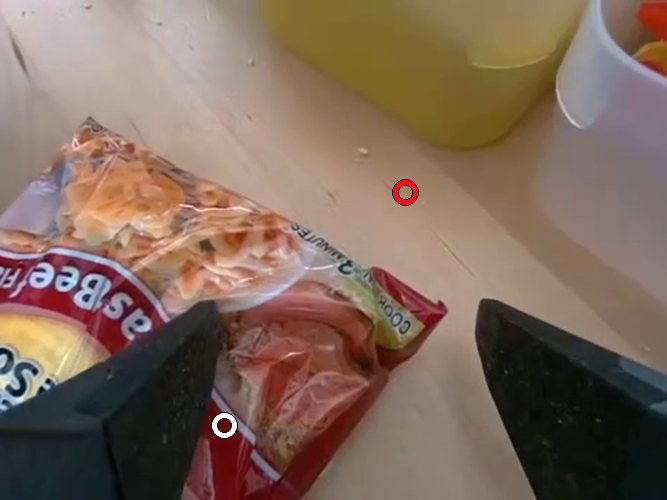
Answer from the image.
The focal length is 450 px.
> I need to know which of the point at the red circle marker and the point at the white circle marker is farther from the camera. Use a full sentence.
Of the point at the red circle marker and the point at the white circle marker, the camera is farther from the point at the red circle marker.
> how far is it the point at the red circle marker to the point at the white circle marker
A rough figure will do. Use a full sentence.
The point at the red circle marker and the point at the white circle marker sit about 76 mm from each other.
